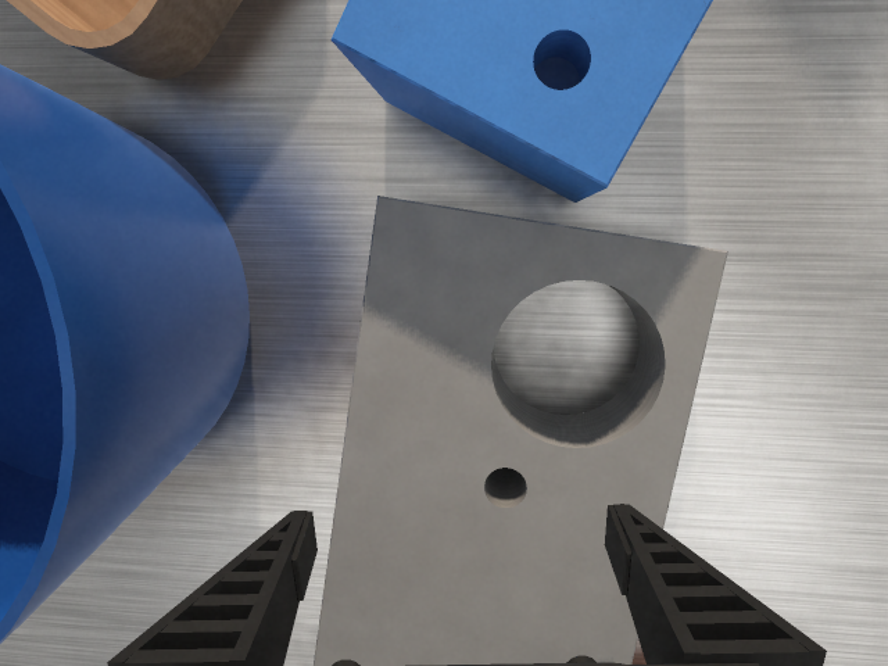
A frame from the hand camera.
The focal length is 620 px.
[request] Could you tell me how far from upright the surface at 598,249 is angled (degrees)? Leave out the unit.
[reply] 90
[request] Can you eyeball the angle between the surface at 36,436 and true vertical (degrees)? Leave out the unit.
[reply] 90
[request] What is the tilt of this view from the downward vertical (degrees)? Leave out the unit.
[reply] 10
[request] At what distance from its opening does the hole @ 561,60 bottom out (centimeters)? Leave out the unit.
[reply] 1.9
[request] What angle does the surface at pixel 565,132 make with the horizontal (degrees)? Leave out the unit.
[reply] 0
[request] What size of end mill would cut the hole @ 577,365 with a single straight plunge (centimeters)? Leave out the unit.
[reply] 4.4
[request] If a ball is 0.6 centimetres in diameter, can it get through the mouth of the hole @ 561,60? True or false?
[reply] true
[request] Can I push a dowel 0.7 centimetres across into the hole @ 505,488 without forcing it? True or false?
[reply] true
